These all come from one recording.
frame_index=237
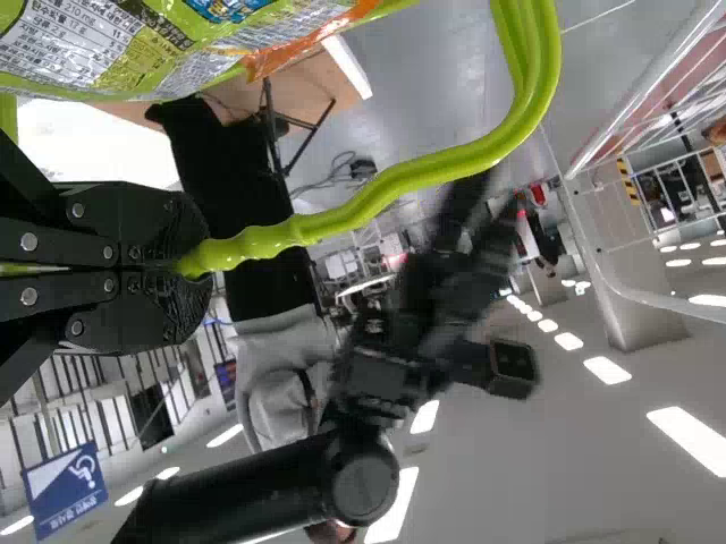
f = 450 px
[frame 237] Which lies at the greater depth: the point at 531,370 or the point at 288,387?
point at 288,387
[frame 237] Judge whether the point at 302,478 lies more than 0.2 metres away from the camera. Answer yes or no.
Yes.
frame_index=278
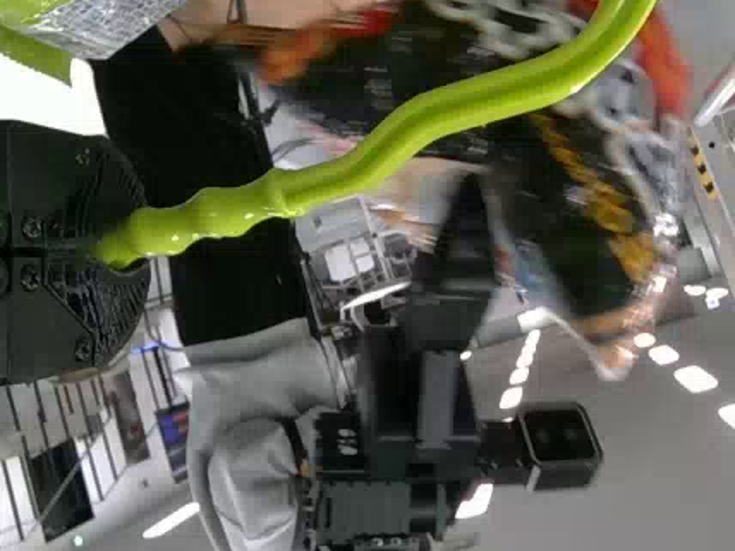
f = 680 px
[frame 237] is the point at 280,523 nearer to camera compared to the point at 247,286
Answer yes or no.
Yes.
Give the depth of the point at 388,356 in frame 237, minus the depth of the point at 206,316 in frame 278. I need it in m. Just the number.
-1.097
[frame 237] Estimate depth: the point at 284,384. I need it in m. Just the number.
1.414
